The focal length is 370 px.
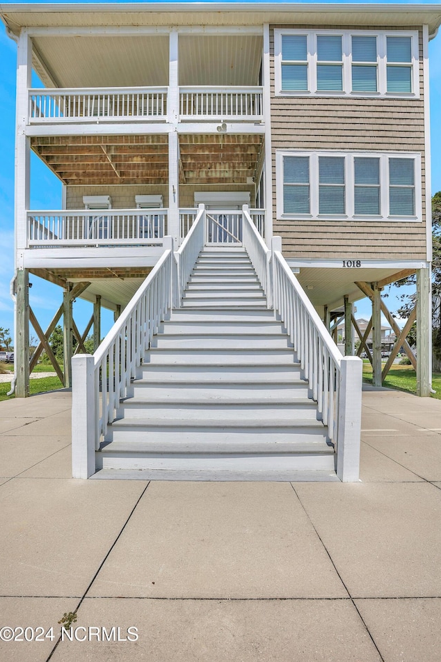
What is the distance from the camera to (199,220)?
8677mm

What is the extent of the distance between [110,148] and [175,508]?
9.83m

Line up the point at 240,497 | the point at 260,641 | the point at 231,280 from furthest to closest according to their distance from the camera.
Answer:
the point at 231,280 → the point at 240,497 → the point at 260,641

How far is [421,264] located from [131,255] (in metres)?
7.19

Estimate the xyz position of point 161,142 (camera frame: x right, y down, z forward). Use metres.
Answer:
(-1.55, -4.90, 9.50)

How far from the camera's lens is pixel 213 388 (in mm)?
4372

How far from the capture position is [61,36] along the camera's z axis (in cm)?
930

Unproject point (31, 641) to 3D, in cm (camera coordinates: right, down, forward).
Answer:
(-85, 140, 165)

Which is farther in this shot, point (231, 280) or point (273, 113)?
point (273, 113)

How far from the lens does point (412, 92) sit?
917 centimetres

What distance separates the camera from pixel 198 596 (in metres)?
1.89

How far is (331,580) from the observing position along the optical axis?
6.64ft

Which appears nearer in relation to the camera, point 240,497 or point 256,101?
point 240,497

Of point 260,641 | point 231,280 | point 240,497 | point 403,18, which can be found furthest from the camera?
point 403,18

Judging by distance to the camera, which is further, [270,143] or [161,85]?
[161,85]

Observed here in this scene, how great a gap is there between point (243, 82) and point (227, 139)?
352cm

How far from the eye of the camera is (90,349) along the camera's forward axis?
24141mm

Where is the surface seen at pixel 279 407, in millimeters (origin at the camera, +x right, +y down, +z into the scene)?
(654, 842, 4028)

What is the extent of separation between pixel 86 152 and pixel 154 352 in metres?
7.82

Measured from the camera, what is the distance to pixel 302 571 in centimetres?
210

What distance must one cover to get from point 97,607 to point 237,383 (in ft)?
9.14

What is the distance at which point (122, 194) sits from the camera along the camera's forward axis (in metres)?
12.4

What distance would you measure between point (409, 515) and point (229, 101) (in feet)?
41.7
